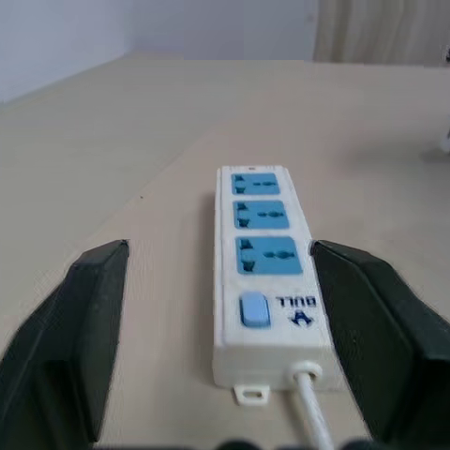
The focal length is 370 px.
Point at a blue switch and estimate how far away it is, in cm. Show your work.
Position in the image: (253, 302)
Endpoints: (240, 309), (268, 309)
Apparent span = 268 − 240 = 28 px
True span ≈ 1.2 cm
Depth = focal length × true span / apparent span = 370 × 1.2 / 28 = 15.9 cm
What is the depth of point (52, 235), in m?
0.288
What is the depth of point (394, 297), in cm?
6.8
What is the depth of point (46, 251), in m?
0.272
